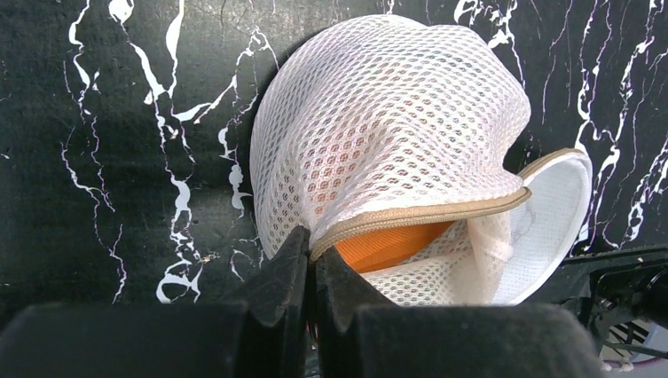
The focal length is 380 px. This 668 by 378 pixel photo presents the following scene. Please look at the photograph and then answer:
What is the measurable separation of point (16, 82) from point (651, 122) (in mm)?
506

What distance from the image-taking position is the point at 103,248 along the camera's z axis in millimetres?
217

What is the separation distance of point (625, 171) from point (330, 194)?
1.262 feet

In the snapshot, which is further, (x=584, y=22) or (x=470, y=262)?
(x=584, y=22)

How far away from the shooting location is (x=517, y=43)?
11.58 inches

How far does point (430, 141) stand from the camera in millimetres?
129

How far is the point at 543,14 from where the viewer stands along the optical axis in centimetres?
29.7

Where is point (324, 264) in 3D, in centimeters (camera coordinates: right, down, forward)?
(-0.3, 2.1, 10.4)

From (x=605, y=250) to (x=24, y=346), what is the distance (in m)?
0.491

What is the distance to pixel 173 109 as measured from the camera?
213 mm

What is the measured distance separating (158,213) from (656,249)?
0.521 m

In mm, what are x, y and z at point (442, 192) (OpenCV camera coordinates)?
(33, 1, 119)

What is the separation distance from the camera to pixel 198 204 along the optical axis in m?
0.232

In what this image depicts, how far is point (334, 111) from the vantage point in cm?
14.7

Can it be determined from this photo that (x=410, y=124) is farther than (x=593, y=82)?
No

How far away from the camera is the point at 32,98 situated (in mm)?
186

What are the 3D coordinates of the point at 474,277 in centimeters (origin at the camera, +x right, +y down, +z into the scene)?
(7.6, 4.8, 21.0)

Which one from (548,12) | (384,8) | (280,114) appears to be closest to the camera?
(280,114)

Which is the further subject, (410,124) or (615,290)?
(615,290)

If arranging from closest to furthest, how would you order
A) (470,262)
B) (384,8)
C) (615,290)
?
(470,262)
(384,8)
(615,290)

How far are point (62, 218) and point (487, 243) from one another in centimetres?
23.2

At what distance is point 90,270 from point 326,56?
0.596 ft

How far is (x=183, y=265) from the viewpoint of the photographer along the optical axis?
0.783 ft
